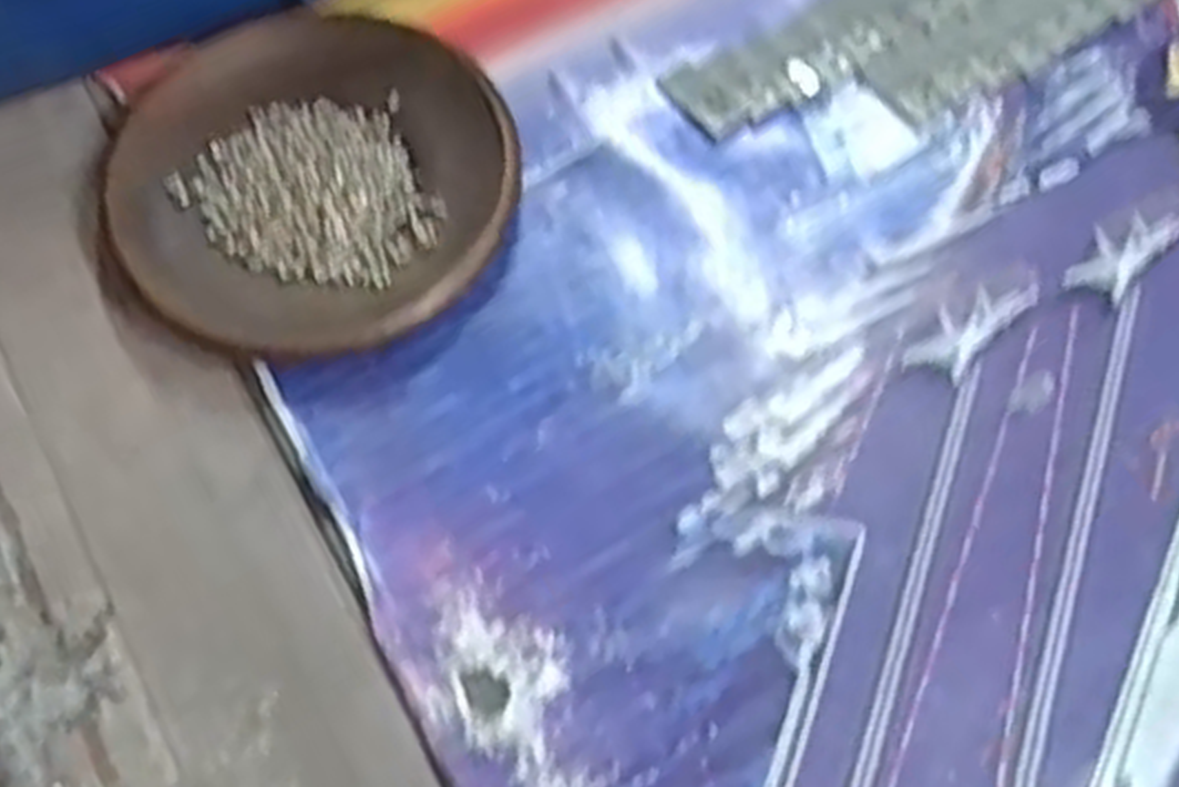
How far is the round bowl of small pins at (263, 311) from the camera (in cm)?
40.2
